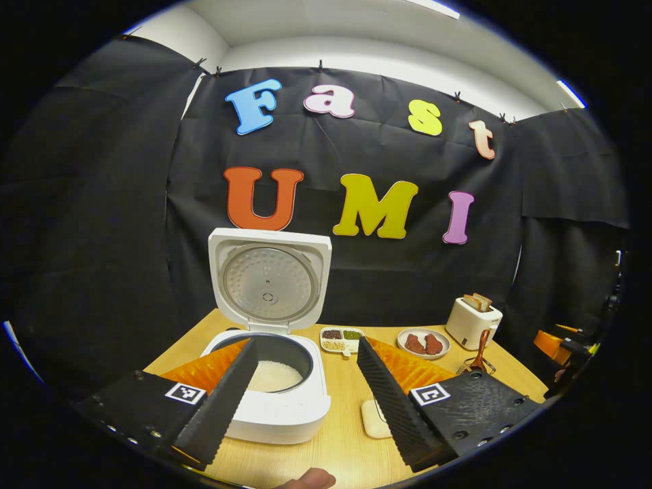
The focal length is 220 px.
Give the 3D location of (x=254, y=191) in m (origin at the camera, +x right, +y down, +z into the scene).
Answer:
(-0.267, -0.227, 0.764)

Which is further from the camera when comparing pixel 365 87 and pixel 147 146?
pixel 365 87

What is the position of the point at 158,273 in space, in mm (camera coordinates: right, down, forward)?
(-680, 130, 684)

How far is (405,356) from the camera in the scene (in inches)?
4.19

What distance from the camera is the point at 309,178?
77.6cm

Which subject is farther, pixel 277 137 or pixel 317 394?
pixel 277 137

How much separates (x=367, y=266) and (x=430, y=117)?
834mm

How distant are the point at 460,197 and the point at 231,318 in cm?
97.6

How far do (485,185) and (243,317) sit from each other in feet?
3.573

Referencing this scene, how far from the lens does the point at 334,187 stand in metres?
0.792

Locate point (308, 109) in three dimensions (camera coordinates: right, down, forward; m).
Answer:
(-0.065, -0.624, 0.717)

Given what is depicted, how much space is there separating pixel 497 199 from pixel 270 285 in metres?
1.056

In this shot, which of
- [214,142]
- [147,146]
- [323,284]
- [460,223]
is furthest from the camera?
[460,223]

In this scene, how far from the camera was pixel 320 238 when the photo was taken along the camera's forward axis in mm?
365

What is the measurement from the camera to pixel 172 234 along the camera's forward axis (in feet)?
2.393

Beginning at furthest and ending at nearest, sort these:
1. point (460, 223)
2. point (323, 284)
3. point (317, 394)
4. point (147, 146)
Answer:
point (460, 223) > point (147, 146) > point (323, 284) > point (317, 394)

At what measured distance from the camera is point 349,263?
86.4 centimetres

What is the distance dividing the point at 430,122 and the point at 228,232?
966mm

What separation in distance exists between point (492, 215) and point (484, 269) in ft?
0.958

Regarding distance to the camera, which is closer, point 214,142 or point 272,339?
point 272,339

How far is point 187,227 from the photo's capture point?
73.9 centimetres

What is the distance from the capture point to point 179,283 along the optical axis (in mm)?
769

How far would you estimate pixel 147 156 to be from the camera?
1.755 feet
